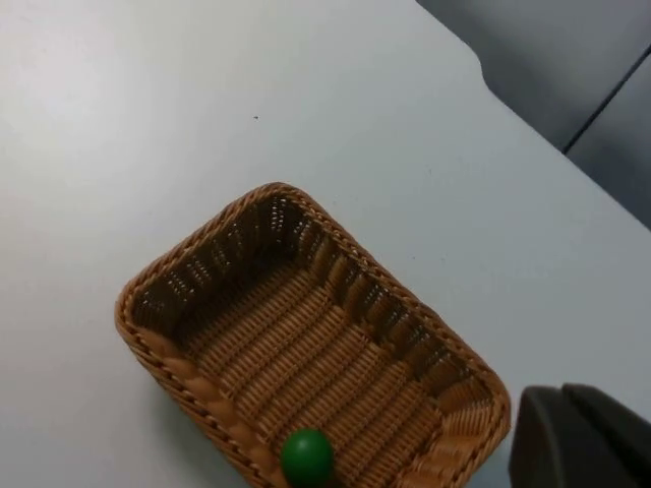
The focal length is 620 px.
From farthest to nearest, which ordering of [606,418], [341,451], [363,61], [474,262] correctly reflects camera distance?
[363,61] → [474,262] → [341,451] → [606,418]

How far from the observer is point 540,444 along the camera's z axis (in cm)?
10.5

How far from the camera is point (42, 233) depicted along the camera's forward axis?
0.574 m

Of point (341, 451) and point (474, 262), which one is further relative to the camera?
point (474, 262)

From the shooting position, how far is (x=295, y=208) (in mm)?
556

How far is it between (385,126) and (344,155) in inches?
2.42

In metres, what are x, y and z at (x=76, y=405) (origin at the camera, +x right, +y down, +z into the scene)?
(-0.205, 0.119, 0.517)

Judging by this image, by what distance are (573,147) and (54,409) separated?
25.24 inches

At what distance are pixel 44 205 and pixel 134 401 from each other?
0.207 meters

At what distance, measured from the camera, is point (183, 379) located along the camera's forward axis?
481 mm

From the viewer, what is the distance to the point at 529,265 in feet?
2.082

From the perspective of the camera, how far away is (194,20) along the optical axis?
27.57 inches

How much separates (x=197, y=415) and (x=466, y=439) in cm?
21.2

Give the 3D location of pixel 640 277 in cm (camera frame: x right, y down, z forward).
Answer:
(32.7, 1.6, 64.9)

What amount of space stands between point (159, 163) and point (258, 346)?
216 millimetres

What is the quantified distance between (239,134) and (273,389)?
27.3 cm

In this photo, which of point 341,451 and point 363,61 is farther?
point 363,61

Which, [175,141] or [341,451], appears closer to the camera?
[341,451]

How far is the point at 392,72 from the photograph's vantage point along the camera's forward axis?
0.711 metres

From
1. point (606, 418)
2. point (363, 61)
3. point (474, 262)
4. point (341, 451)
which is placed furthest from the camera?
point (363, 61)

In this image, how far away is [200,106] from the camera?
65.6 centimetres

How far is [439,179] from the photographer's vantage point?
66.2cm

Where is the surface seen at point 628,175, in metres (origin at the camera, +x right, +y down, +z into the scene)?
(0.357, -0.102, 0.736)
